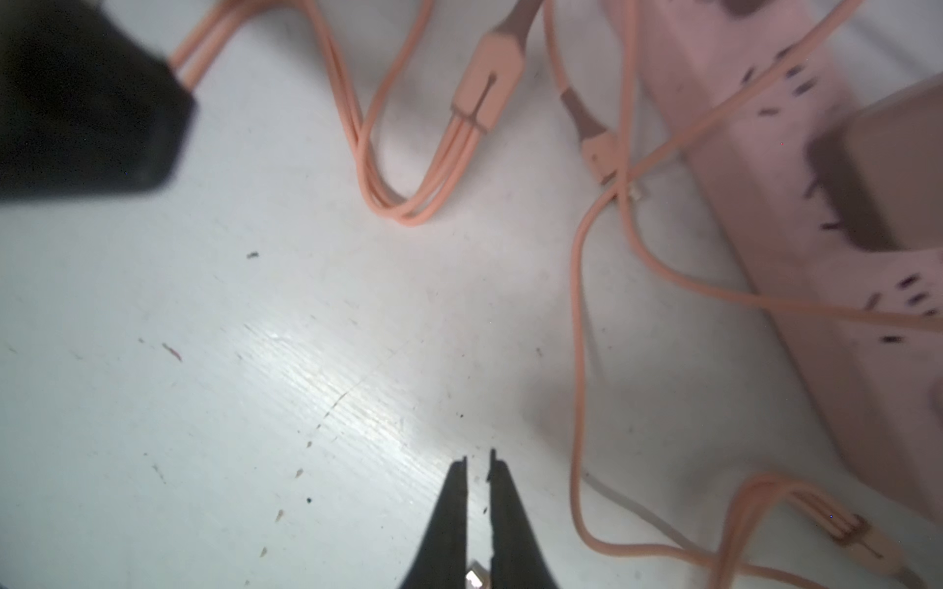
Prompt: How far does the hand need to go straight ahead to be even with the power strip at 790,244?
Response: 0.047 m

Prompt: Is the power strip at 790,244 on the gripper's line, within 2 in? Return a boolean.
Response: false

